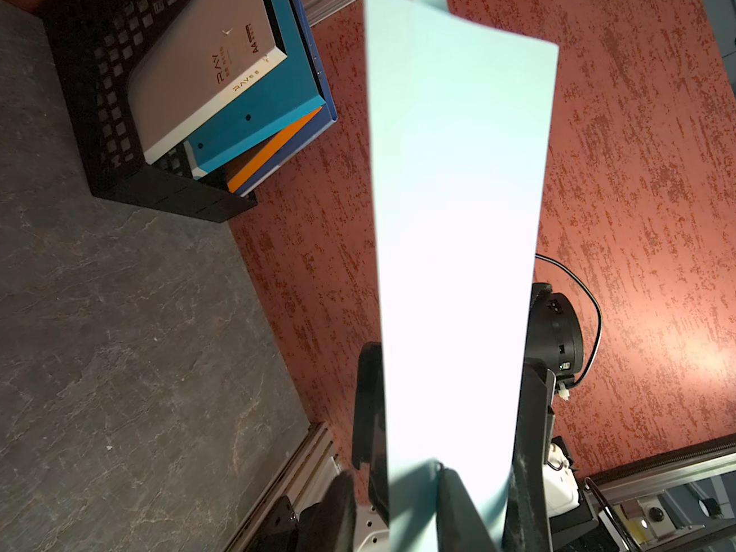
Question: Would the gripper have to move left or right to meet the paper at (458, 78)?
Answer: right

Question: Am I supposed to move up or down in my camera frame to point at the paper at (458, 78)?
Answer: up

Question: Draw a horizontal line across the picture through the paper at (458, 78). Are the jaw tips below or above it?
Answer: below

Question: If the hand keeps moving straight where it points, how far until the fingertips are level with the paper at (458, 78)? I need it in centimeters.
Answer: ~0.8 centimeters

